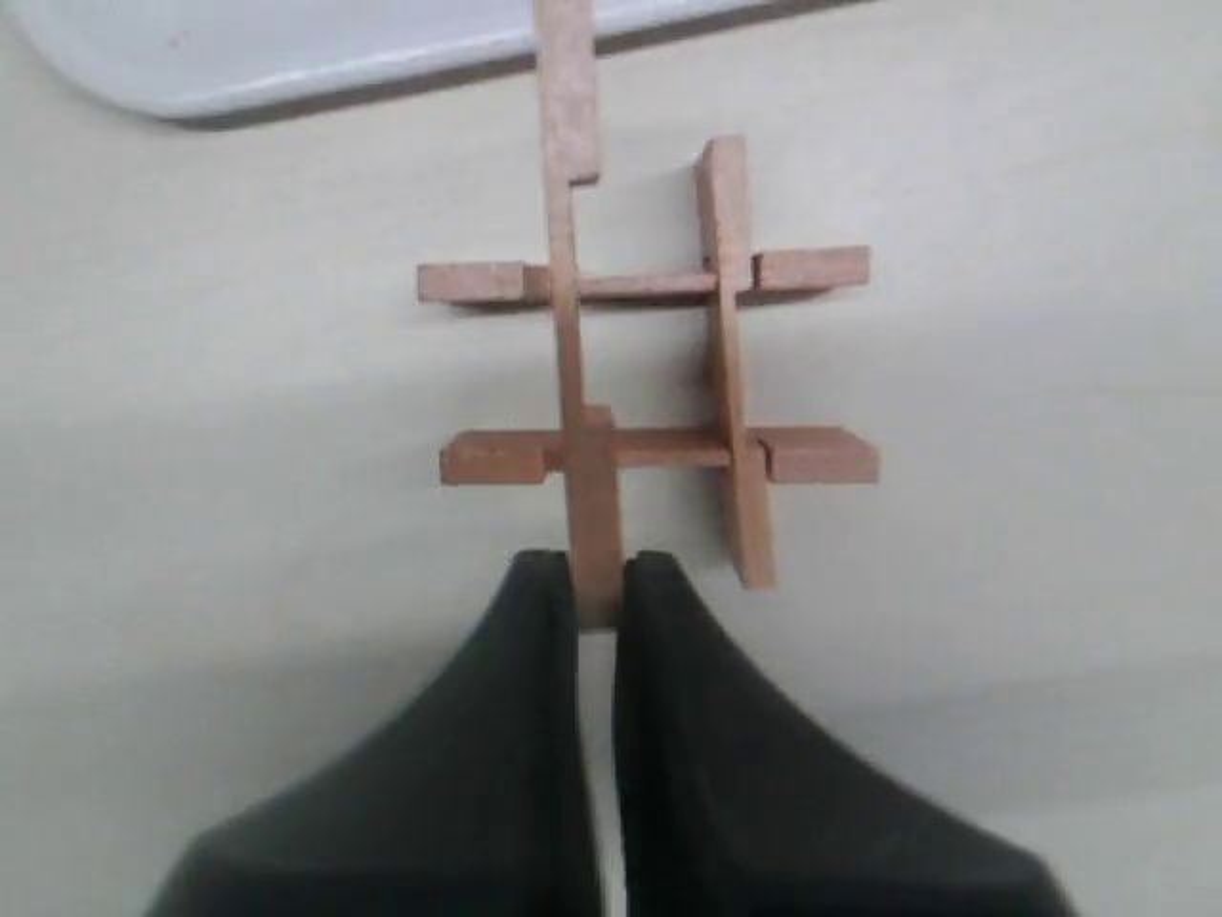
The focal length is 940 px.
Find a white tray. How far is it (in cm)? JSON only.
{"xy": [167, 58], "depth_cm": 17.5}
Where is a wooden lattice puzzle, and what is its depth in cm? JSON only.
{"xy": [816, 453], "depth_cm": 15.2}
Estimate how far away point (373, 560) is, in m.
0.19
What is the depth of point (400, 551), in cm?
18.7
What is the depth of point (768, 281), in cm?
15.4
